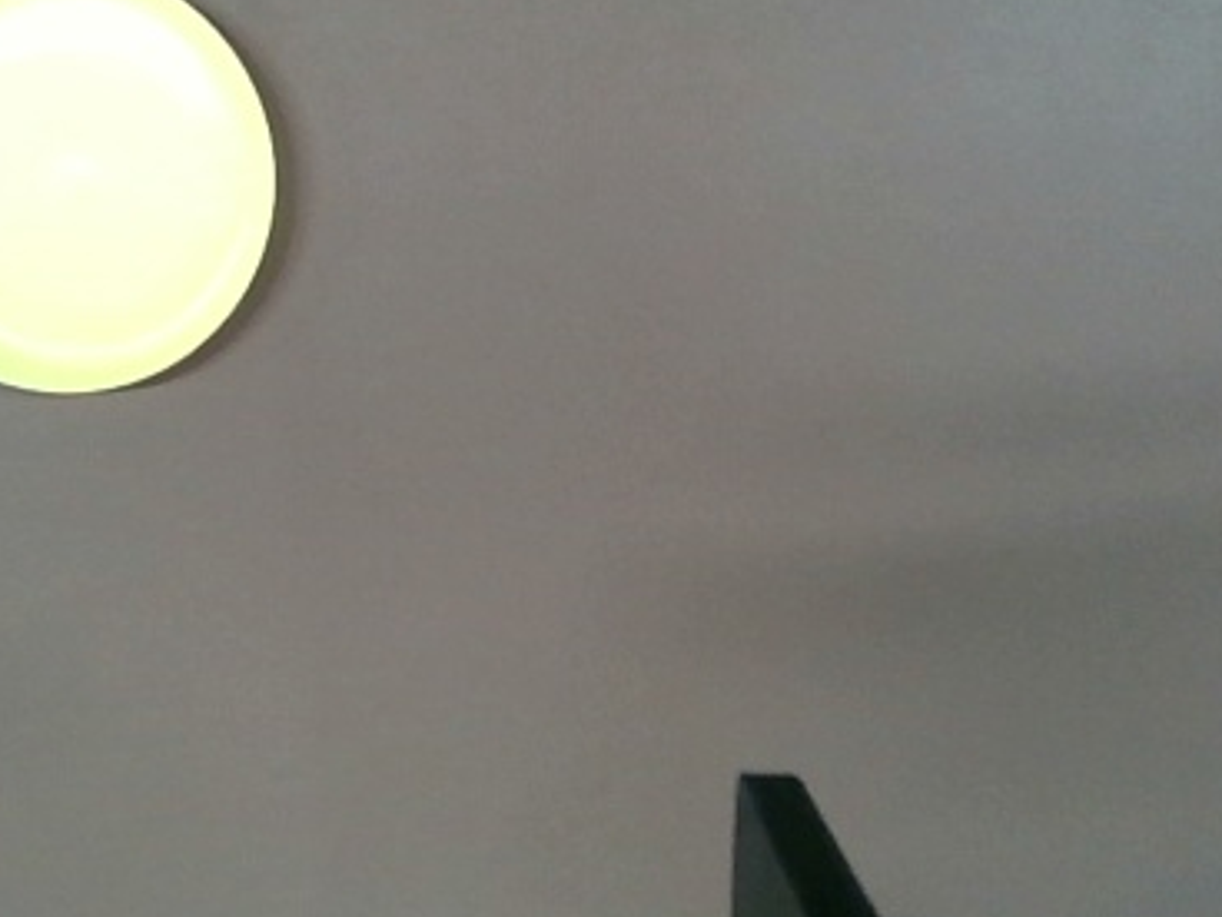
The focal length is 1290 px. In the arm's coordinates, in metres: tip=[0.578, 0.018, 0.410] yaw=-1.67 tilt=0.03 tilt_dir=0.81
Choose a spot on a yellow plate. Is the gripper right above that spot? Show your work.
Yellow plate: at (61, 174)
Where the gripper would land: (448, 384)
Error right in the picture ≈ -0.167 m
Error up in the picture ≈ 0.095 m
Picture right, in the arm's axes = (cos(yaw), sin(yaw)) = (cos(-1.67), sin(-1.67)) = (-0.099, -0.995)
Picture up, in the arm's axes = (-sin(yaw), cos(yaw)) = (0.995, -0.099)
Move = error right × picture right + error up × picture up = -0.167 × (-0.099, -0.995) + 0.095 × (0.995, -0.099) = (0.111, 0.157) m
New position = tip + move = (0.578, 0.018) + (0.111, 0.157) = (0.689, 0.175) m
Length of the move = √(0.111² + 0.157²) = 0.192 m
Lined up (within 0.02 m)? 0.192 ≥ 0.02, so no
